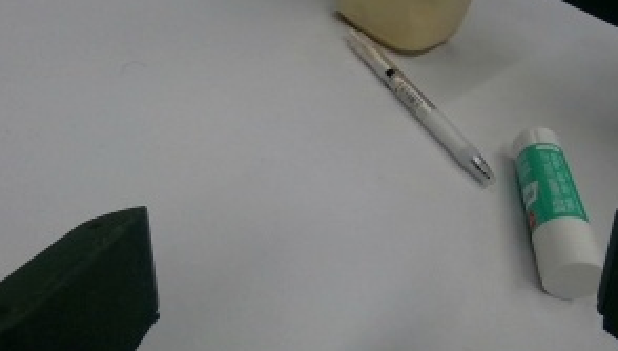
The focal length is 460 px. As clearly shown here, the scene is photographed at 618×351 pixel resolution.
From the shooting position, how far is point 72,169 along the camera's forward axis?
0.614 feet

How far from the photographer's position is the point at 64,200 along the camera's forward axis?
0.175 metres

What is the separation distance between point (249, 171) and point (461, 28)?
0.268 metres

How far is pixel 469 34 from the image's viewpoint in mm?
381

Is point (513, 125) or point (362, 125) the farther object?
point (513, 125)

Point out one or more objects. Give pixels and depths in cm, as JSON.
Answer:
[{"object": "glue stick", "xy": [553, 211], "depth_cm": 19.8}, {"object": "pen", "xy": [419, 108], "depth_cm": 26.4}]

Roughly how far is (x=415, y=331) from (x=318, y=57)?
0.189 m

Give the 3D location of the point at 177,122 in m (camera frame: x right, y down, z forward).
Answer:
(-0.062, -0.025, 0.221)

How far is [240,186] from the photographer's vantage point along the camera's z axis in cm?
20.0

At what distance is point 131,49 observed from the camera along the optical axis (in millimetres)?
256

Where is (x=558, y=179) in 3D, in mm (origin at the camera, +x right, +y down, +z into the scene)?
(120, 2, 212)

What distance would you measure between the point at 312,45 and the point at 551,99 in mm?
182

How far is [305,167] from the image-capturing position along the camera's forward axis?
0.218m

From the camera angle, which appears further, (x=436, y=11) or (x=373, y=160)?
(x=436, y=11)

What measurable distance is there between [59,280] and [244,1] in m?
0.298

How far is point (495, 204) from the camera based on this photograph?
22.8cm

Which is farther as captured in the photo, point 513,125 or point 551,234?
point 513,125

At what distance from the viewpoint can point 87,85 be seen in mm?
226
